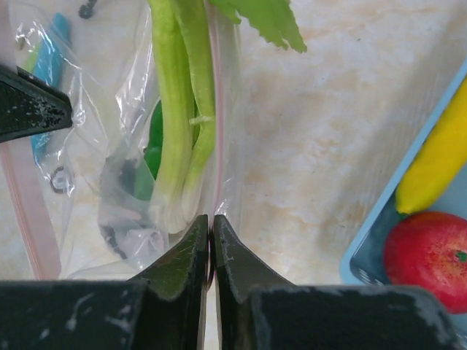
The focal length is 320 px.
**Question:** Locate the red fruit and estimate the distance from the camera (mm).
**Answer:** (443, 259), 218 mm

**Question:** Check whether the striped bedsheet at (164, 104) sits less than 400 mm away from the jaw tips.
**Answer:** Not in view.

